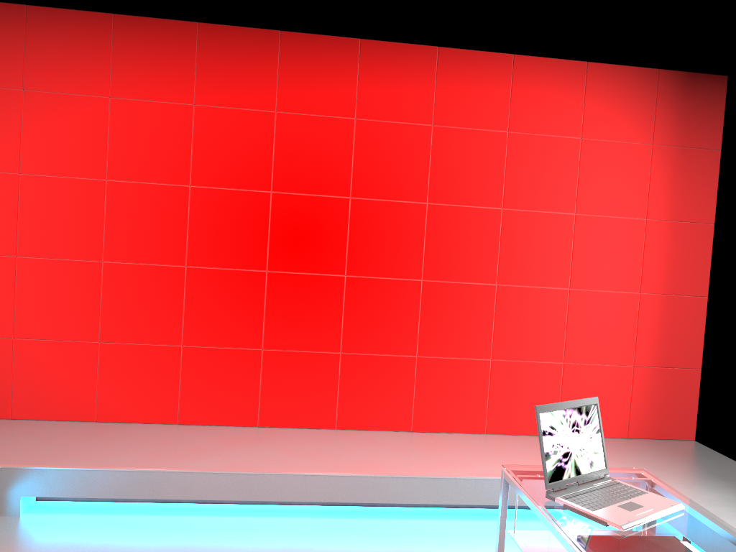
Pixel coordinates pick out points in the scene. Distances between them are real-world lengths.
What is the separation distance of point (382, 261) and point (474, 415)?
1195 mm

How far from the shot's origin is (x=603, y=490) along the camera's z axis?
207cm

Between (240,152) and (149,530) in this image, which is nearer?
(149,530)

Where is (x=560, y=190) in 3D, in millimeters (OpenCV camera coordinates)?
(1276, -563, 4213)

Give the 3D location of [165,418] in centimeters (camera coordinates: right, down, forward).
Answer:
(-127, 90, 401)

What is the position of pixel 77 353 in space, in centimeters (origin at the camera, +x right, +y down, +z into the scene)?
(-179, 48, 393)

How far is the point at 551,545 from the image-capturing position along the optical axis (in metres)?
2.17

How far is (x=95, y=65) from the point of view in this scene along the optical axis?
3.85 m

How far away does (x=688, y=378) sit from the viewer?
4.39 meters

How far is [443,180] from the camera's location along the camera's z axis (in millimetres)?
4120

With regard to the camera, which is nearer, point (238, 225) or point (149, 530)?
point (149, 530)

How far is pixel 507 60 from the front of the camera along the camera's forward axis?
412cm

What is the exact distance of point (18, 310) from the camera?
12.7ft

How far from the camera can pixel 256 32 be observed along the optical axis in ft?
12.9

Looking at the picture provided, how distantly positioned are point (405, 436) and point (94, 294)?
6.99 feet

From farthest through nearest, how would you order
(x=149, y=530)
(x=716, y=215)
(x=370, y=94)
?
(x=716, y=215), (x=370, y=94), (x=149, y=530)

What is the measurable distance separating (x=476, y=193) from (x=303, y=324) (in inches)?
55.3

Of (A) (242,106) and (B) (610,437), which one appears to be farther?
(B) (610,437)

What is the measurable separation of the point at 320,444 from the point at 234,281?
1.14 metres

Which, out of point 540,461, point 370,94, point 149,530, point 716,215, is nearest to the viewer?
point 149,530

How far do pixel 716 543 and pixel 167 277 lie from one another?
3.20 m

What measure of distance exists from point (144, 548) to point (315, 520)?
0.85m

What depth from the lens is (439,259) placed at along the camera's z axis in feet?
13.6
